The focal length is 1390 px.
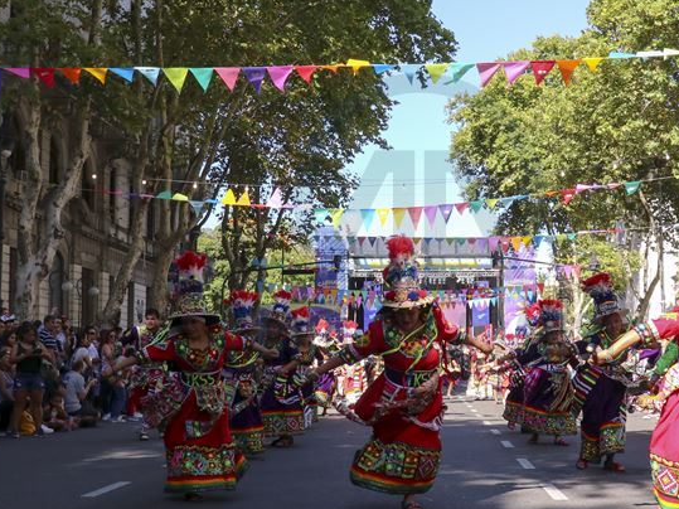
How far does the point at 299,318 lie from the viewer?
21.3m

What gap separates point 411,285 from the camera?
11.3 meters

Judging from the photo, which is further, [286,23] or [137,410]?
[286,23]

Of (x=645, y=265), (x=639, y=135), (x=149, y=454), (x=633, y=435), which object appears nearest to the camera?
(x=149, y=454)

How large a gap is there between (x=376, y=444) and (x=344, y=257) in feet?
140

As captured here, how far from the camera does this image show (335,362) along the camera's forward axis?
1128cm

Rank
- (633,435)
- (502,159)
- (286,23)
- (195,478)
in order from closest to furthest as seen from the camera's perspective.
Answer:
(195,478) < (633,435) < (286,23) < (502,159)

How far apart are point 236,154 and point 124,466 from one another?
2761 centimetres

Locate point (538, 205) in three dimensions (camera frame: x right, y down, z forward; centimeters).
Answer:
(812, -198, 5628)

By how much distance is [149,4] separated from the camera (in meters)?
41.6

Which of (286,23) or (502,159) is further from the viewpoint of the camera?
(502,159)

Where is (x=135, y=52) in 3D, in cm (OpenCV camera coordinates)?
(-459, -455, 3146)

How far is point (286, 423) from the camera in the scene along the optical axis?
18.7m

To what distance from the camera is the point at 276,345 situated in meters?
19.2

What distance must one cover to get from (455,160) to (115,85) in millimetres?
38319

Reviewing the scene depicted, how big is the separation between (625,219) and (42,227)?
20.8 meters

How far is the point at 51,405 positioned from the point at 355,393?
515 inches

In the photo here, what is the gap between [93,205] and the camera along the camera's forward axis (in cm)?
5196

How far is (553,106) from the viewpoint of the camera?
154 ft

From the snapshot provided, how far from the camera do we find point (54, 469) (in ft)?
50.1

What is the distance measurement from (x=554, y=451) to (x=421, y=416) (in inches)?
280

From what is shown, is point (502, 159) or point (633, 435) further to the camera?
point (502, 159)

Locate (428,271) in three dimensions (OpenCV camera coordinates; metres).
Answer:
(4.47, 0.85, 69.22)
